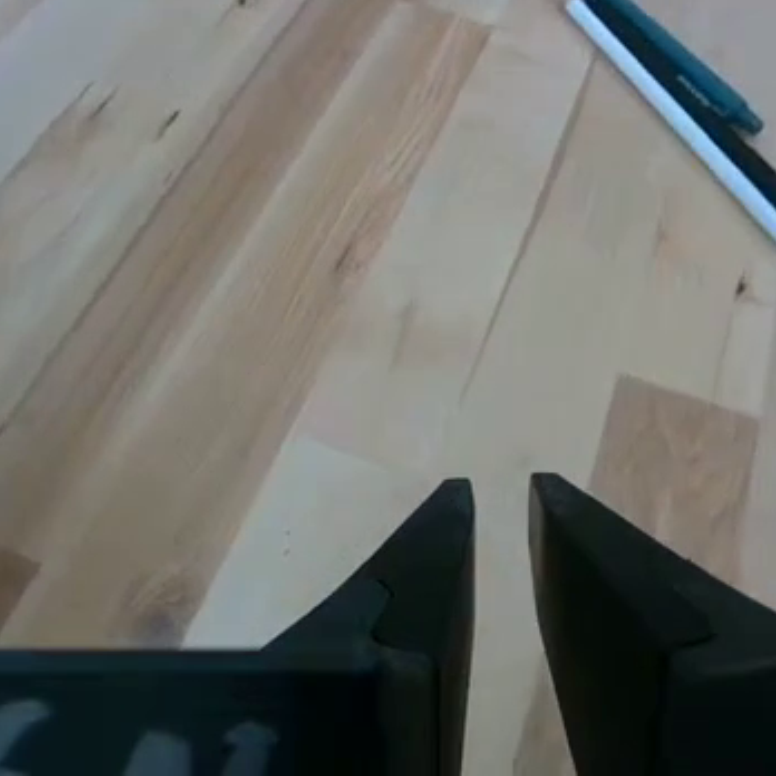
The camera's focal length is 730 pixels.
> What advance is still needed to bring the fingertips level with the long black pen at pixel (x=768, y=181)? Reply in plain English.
Something like 181 mm.
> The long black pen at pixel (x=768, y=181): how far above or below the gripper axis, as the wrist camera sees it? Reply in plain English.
Target offset 34 mm up.
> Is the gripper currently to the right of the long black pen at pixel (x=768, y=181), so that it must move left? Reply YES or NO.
NO
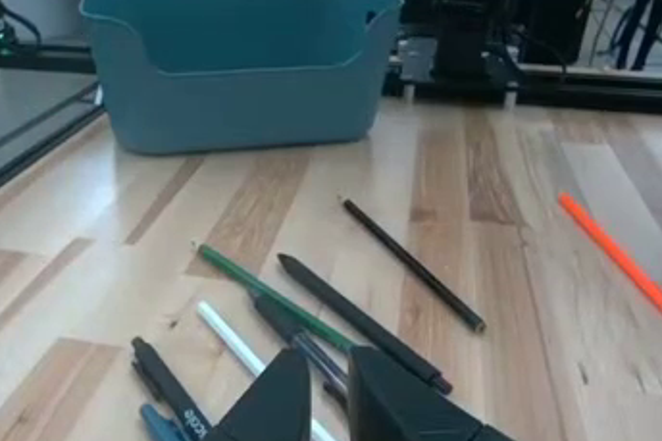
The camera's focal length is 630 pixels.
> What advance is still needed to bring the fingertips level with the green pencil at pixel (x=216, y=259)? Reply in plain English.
Something like 277 mm.
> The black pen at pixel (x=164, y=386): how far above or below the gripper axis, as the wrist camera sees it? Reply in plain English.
Target offset 103 mm down.
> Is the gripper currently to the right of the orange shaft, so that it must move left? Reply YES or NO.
NO
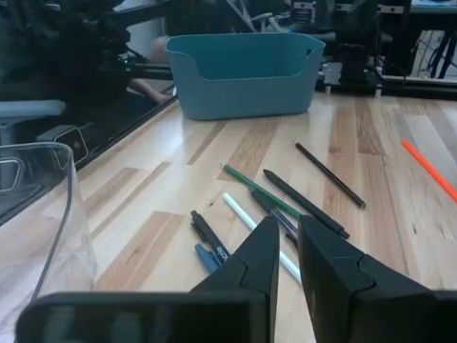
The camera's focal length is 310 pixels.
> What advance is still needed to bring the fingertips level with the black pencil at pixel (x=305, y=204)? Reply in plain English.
Something like 209 mm.
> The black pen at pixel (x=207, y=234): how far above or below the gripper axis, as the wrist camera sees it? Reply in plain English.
Target offset 103 mm down.
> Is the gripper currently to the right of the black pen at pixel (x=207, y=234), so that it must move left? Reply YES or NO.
YES
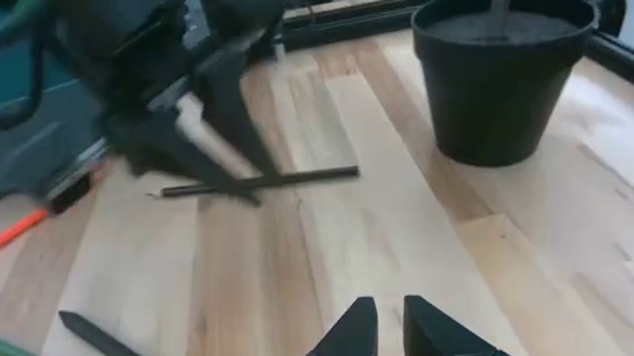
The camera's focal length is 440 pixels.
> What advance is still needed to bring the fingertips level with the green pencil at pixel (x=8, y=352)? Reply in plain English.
Something like 114 mm.
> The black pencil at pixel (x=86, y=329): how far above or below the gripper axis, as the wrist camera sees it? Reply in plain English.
Target offset 84 mm down.
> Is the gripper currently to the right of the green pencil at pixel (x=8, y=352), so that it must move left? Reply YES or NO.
YES
